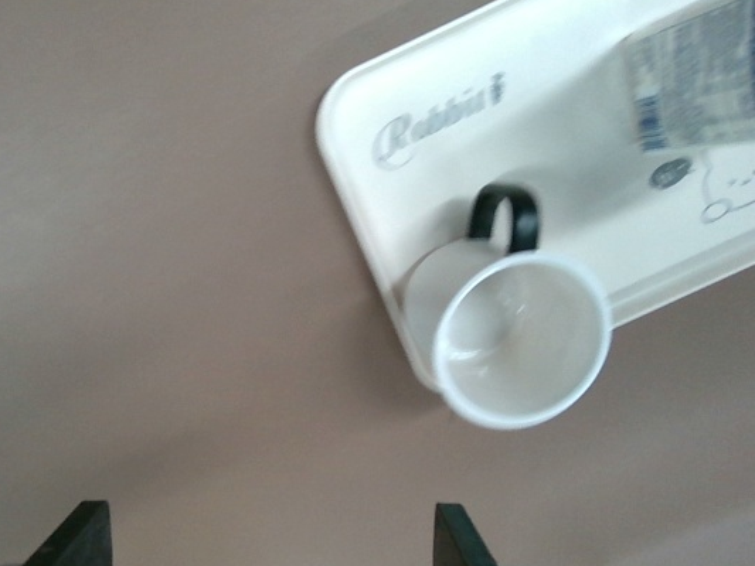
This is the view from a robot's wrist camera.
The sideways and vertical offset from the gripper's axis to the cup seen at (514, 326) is fifteen centimetres right and four centimetres up.
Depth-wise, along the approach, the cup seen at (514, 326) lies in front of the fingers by twenty-one centimetres.
